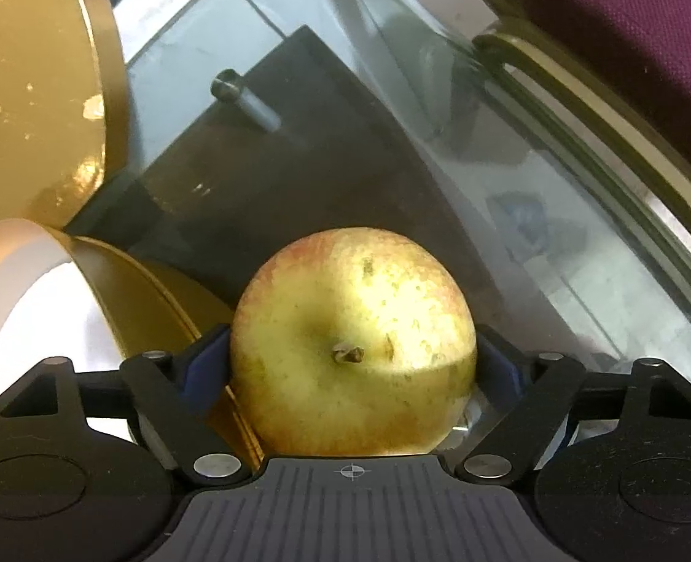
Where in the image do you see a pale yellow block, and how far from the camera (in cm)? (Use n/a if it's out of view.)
n/a
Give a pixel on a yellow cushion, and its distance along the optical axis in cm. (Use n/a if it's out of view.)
n/a
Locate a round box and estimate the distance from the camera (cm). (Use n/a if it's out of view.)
x=152, y=296, 16.9 centimeters
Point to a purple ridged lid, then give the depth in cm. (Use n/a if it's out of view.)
n/a
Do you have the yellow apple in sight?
Yes.
